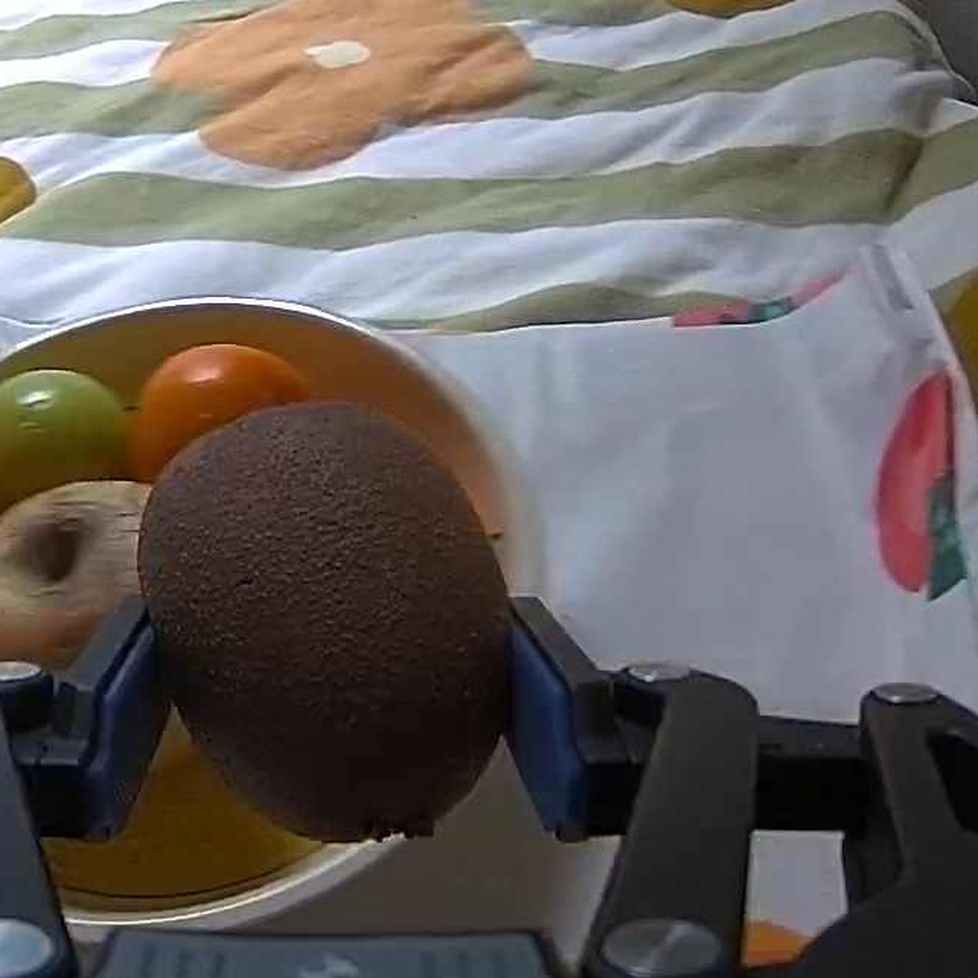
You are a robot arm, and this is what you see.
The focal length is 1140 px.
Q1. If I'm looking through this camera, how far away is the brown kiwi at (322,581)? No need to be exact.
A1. 12 centimetres

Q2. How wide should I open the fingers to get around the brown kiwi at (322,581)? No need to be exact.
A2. 4 centimetres

